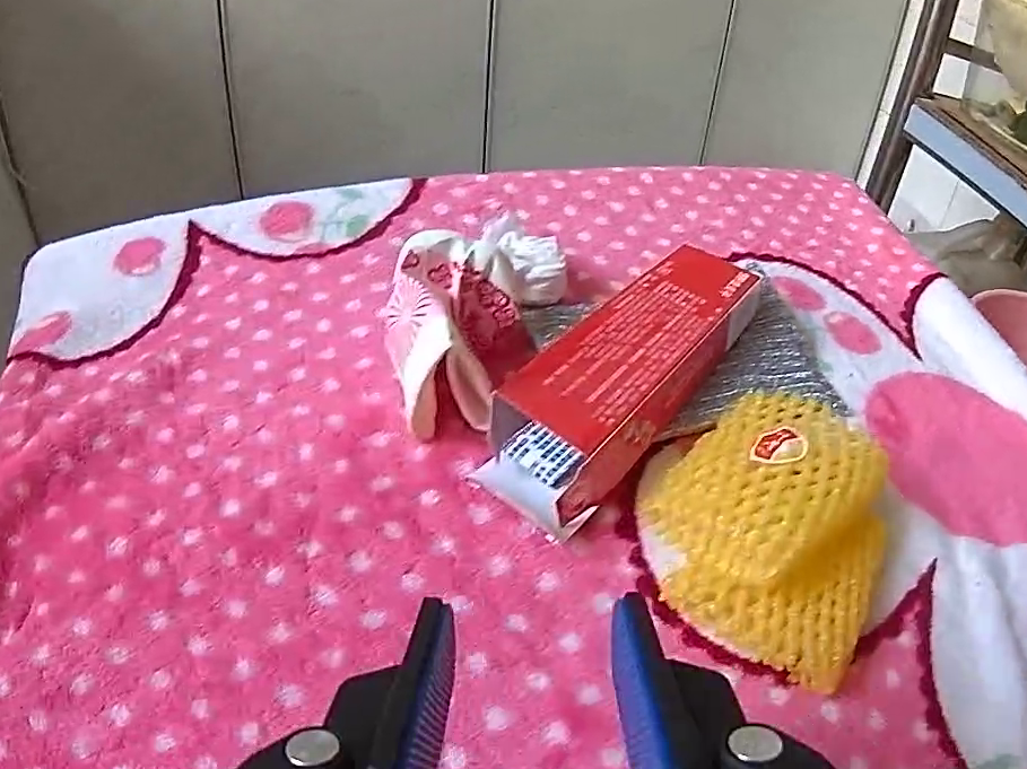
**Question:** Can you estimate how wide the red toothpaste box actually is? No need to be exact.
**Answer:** Roughly 5 cm.

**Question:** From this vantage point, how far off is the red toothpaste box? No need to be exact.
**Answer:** Roughly 23 cm.

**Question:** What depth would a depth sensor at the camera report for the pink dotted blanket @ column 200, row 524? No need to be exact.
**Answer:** Roughly 22 cm.

